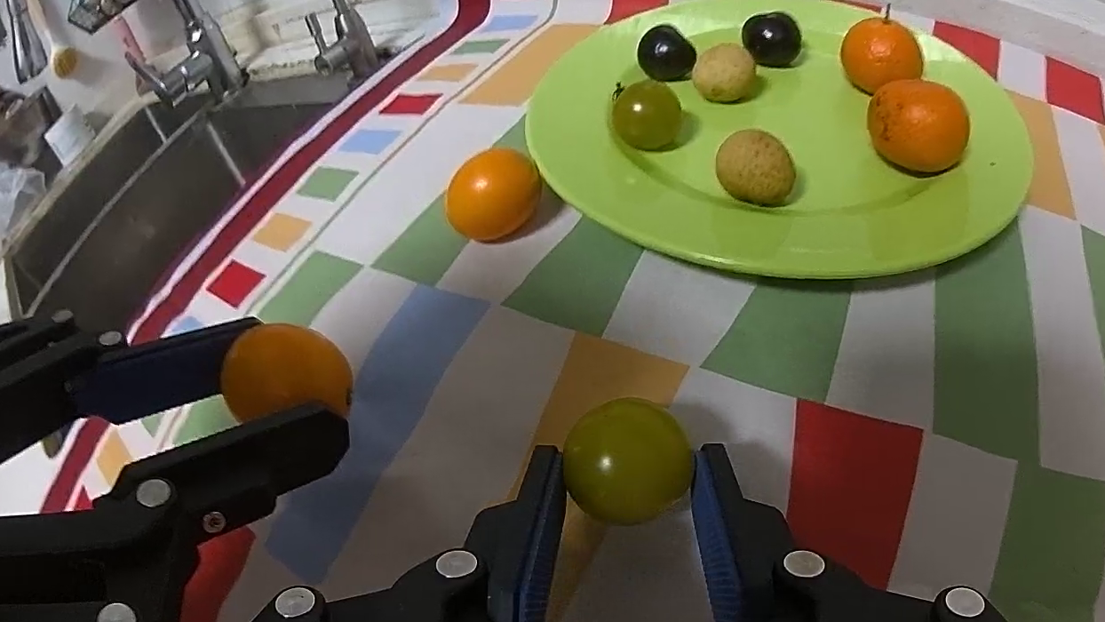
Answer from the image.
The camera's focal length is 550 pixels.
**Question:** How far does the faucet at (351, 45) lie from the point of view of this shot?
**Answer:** 34.4 centimeters

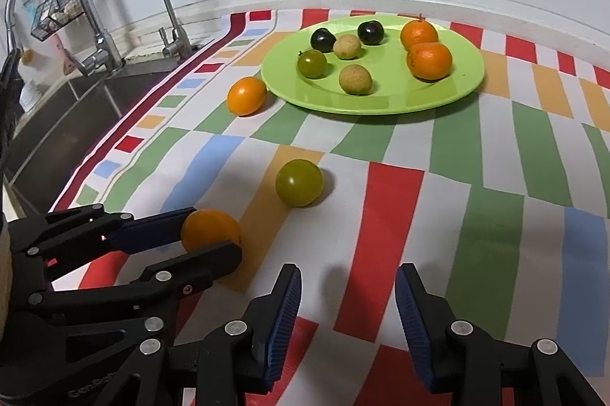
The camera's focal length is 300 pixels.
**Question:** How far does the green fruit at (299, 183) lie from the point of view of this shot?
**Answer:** 16.7 centimeters

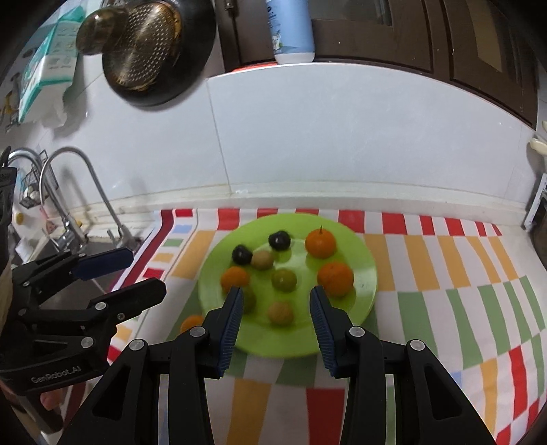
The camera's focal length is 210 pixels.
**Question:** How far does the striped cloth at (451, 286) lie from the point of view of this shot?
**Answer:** 20.8 centimeters

